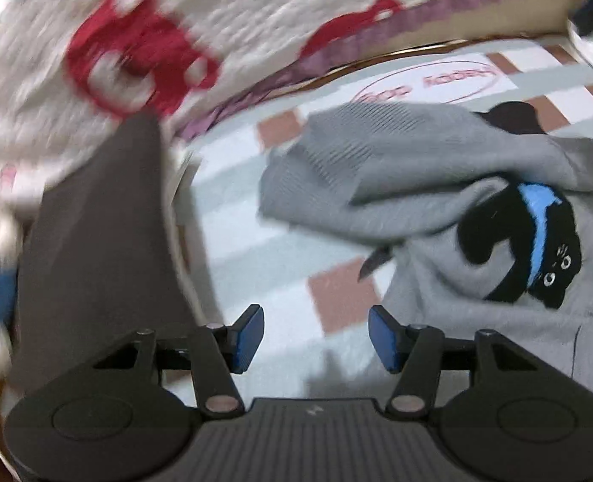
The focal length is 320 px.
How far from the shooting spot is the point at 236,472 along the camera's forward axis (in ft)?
0.143

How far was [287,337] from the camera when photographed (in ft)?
1.090

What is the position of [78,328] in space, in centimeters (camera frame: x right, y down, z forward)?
(-23.5, 9.2, 27.5)

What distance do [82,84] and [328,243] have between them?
0.445m

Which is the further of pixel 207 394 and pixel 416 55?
pixel 416 55

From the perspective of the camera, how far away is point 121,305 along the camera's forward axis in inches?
11.26

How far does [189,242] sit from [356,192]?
23.5 centimetres

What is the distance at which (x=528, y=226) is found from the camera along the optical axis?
0.230 meters

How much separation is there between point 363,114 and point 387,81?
12.5cm

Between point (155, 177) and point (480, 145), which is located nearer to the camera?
point (480, 145)

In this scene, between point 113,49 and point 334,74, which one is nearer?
point 113,49

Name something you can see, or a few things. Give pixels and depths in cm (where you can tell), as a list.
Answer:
- grey sweater (458, 196)
- checked mat (233, 247): 39.6 cm

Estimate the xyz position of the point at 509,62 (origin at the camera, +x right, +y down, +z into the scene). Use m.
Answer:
(0.358, -0.308, 0.394)

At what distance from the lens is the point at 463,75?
406 millimetres

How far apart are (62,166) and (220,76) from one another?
0.353 metres

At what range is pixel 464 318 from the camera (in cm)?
24.6

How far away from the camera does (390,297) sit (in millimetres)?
309

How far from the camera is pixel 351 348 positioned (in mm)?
308
